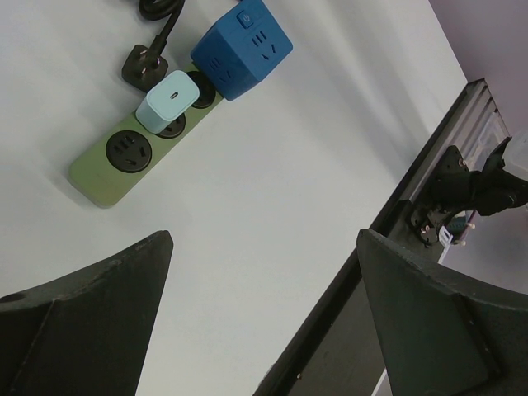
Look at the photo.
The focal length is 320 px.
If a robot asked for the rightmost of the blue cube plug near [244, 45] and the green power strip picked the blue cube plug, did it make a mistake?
no
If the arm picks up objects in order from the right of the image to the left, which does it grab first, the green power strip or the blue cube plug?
the blue cube plug
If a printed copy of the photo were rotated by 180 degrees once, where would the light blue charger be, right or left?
right
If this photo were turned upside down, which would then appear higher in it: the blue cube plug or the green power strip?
the green power strip
